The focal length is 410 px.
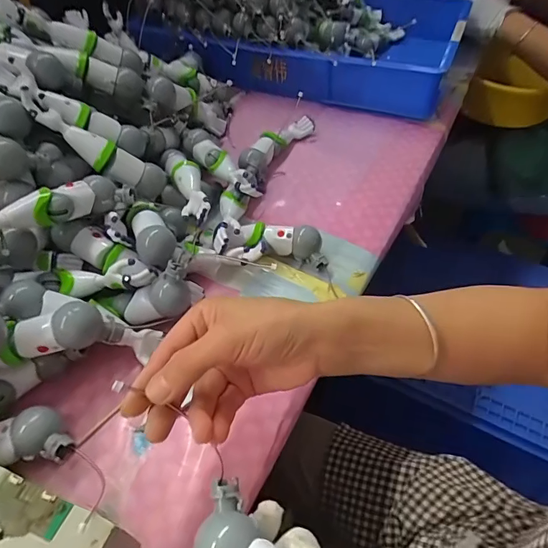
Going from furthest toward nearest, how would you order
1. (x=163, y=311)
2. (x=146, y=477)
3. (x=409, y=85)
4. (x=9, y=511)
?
1. (x=409, y=85)
2. (x=163, y=311)
3. (x=146, y=477)
4. (x=9, y=511)

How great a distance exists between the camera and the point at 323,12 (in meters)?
0.701

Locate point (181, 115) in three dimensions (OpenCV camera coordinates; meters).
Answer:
(-0.117, -0.201, 0.525)

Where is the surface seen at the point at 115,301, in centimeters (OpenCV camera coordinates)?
(-14.5, 2.5, 37.6)

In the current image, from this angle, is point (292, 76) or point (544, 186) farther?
point (544, 186)

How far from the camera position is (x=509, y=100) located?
82.4 centimetres

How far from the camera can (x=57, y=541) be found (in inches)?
9.19

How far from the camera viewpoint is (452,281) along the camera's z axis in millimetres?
1026

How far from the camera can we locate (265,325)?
0.246 m

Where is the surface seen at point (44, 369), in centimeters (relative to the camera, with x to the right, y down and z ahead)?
(-19.2, 8.0, 34.6)

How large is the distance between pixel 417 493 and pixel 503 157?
0.706m

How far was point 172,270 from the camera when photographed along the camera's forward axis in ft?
1.181

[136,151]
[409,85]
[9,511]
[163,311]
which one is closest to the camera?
[9,511]

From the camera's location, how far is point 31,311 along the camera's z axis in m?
0.327

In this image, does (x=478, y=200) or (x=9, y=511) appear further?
(x=478, y=200)

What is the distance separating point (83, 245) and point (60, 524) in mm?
233

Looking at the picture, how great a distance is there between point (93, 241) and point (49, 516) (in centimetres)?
22.8

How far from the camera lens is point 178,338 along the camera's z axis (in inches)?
10.33

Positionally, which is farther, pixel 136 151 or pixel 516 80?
pixel 516 80

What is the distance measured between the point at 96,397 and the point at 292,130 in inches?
17.07

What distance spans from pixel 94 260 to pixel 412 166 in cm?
42.5

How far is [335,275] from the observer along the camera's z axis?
44.1 cm

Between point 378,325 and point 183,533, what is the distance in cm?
19.5
